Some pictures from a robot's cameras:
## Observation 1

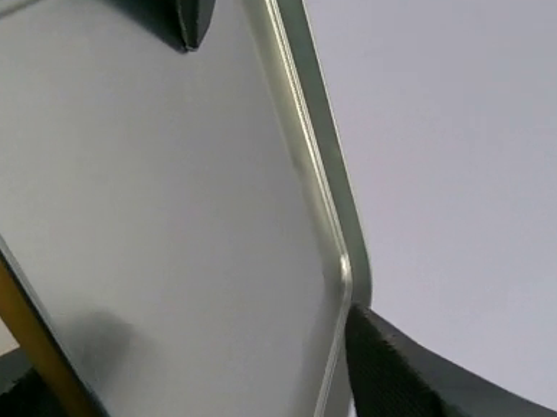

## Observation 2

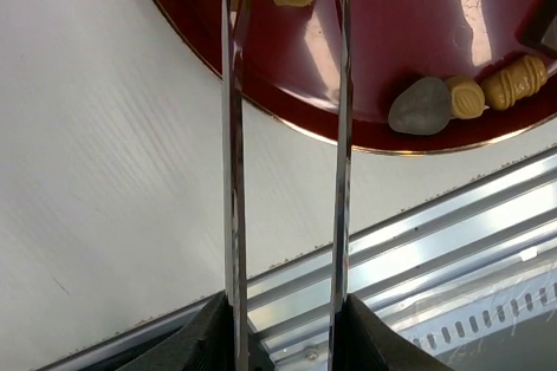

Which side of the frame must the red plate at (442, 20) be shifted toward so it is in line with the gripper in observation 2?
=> Left.
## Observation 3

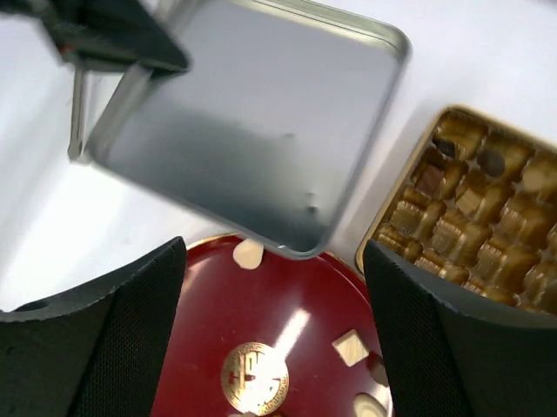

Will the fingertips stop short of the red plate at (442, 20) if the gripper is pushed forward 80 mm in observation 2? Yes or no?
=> Yes.
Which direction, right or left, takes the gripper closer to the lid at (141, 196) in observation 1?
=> Left.
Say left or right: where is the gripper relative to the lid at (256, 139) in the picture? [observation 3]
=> Right.
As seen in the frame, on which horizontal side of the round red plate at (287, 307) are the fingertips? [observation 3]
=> Left.
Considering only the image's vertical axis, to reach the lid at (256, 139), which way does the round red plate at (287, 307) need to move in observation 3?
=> Up.
